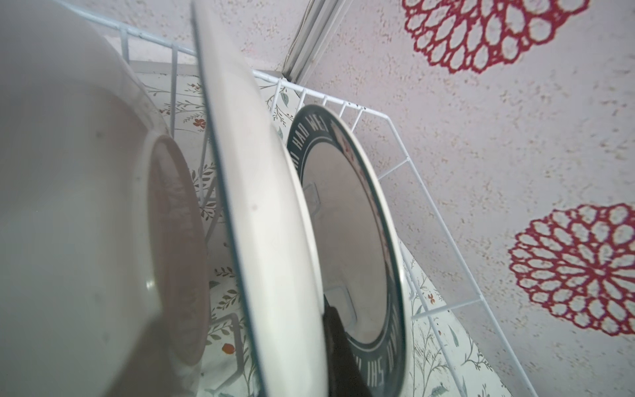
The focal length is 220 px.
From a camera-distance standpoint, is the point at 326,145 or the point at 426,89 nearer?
the point at 326,145

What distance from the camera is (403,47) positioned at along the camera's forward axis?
348 mm

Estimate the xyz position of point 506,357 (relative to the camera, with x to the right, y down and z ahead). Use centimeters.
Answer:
(32.9, 26.4, 38.2)

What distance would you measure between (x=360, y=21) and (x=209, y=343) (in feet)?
1.512

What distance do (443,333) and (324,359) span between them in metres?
0.335

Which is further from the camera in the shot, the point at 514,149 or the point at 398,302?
the point at 514,149

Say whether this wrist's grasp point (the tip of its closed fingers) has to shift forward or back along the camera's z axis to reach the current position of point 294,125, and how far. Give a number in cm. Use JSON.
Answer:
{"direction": "forward", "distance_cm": 5.8}

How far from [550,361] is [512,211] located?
23.4 centimetres

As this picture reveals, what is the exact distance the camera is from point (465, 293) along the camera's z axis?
0.396 meters

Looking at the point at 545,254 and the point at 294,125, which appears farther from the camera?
the point at 545,254

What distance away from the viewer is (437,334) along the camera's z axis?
0.291m

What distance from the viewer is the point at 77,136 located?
5.7 cm

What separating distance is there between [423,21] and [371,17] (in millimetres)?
86

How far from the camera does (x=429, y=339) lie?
0.953ft

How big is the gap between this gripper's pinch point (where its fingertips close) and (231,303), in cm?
12.6

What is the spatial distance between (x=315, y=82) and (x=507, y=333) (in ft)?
1.812

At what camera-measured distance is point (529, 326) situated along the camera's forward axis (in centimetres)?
34.8

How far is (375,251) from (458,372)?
12.56 inches

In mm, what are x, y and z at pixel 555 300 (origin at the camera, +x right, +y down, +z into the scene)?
(345, 145, 319)

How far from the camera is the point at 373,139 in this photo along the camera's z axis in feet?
1.387

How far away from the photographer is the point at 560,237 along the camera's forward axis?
0.296 meters

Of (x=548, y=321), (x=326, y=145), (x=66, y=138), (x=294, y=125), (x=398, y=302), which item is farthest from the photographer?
(x=548, y=321)

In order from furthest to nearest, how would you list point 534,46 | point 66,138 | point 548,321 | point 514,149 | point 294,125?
point 548,321 > point 514,149 > point 534,46 > point 294,125 > point 66,138

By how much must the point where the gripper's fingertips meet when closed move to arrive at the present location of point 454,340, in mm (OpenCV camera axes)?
(199, 146, 222)

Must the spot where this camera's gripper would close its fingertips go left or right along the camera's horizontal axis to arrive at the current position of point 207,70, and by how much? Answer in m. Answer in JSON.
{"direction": "left", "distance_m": 0.026}

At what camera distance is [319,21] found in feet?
1.289

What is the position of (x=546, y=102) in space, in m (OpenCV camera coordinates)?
(0.281, -0.104, 0.269)
